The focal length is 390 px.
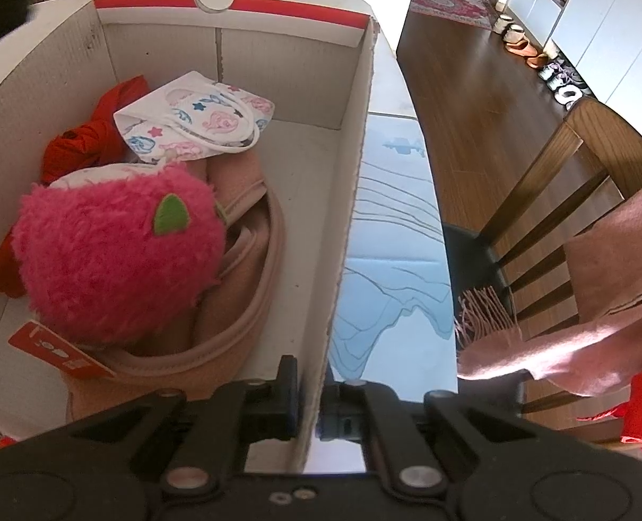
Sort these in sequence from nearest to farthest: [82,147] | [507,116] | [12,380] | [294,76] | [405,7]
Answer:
1. [12,380]
2. [82,147]
3. [294,76]
4. [405,7]
5. [507,116]

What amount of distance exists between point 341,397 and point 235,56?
0.872ft

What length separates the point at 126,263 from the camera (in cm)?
13.9

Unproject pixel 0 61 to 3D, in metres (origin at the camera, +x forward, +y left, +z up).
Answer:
(0.331, 0.395, 0.259)

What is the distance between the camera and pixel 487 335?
58.9cm

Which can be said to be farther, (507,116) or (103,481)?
(507,116)

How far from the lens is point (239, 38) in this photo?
0.256m

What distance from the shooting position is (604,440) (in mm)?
404

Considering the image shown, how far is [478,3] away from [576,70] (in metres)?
0.952

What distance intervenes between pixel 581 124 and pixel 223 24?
1.628 feet

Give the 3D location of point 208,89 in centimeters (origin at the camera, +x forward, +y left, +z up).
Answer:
(23.6, 7.2, 11.2)

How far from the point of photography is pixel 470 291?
0.644 metres

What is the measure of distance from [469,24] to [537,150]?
1120 millimetres

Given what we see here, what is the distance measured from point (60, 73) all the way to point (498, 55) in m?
2.303

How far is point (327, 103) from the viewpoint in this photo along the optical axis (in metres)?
0.301

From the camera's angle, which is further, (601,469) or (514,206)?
(514,206)

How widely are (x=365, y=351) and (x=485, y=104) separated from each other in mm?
1719

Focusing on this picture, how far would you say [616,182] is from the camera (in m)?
0.442

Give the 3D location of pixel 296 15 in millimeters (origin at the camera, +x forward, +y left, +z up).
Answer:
(238, 15, 170)

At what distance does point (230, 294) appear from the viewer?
8.14 inches

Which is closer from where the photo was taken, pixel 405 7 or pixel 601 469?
pixel 601 469

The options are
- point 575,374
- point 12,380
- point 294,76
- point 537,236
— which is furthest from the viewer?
point 537,236

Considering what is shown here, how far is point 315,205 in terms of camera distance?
0.905ft
